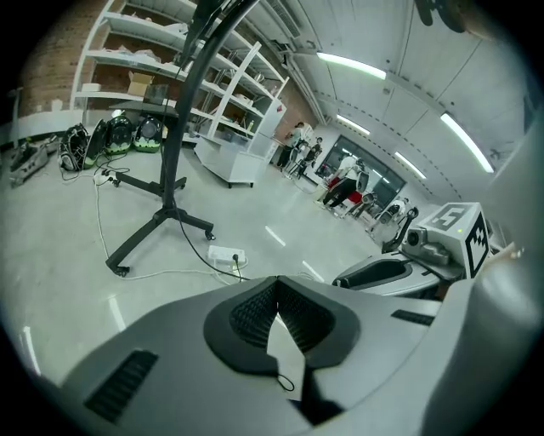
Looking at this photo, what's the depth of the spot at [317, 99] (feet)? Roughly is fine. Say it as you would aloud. eleven feet
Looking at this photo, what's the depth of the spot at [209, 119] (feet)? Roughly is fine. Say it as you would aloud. six feet
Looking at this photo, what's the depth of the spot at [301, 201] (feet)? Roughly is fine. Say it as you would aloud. eight feet
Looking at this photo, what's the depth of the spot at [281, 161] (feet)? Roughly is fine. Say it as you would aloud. thirteen feet
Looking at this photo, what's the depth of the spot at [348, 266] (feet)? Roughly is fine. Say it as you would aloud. five feet
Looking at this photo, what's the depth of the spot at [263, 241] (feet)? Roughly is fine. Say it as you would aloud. three feet
